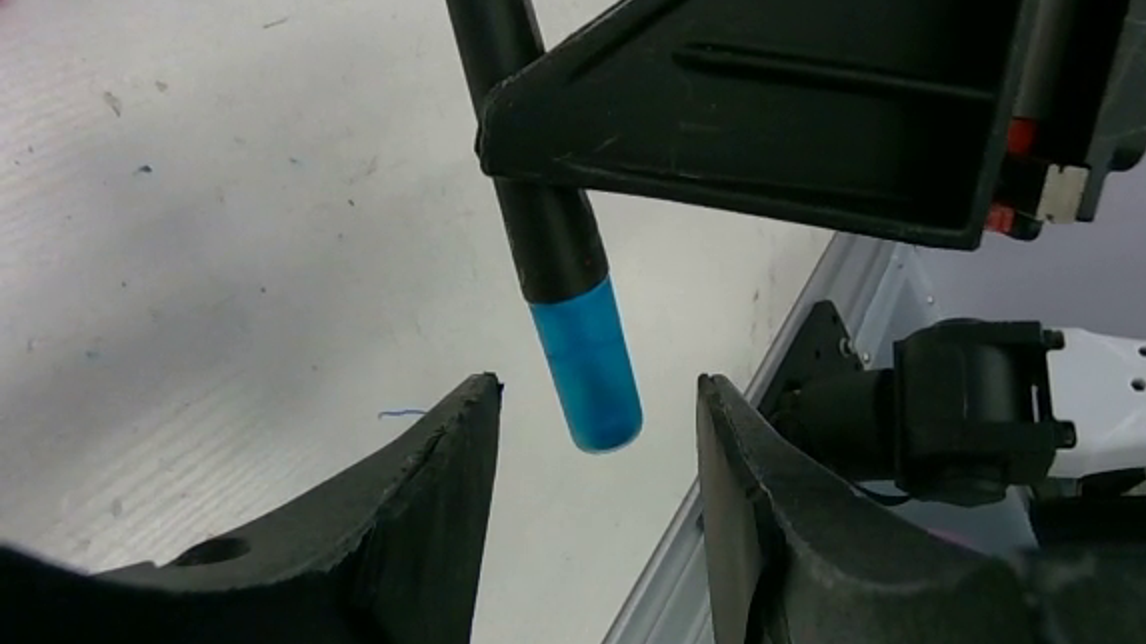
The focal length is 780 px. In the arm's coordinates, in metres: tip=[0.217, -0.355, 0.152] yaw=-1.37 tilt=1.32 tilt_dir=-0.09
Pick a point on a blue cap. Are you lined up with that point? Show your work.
Blue cap: at (581, 331)
Spot straight below the gripper: (605, 391)
Error right in the picture: about -0.009 m
Error up in the picture: about 0.009 m
Picture right, in the arm's axes = (cos(yaw), sin(yaw)) = (cos(-1.37), sin(-1.37)) = (0.199, -0.980)
Picture up, in the arm's axes = (-sin(yaw), cos(yaw)) = (0.980, 0.199)
Move = error right * picture right + error up * picture up = -0.009 * (0.199, -0.980) + 0.009 * (0.980, 0.199) = (0.007, 0.011) m
New position = tip + move = (0.217, -0.355) + (0.007, 0.011) = (0.224, -0.344) m
Distance to move = sqrt(0.007^2 + 0.011^2) = 0.013 m
Lined up (within 0.02 m)? 0.013 < 0.02, so yes
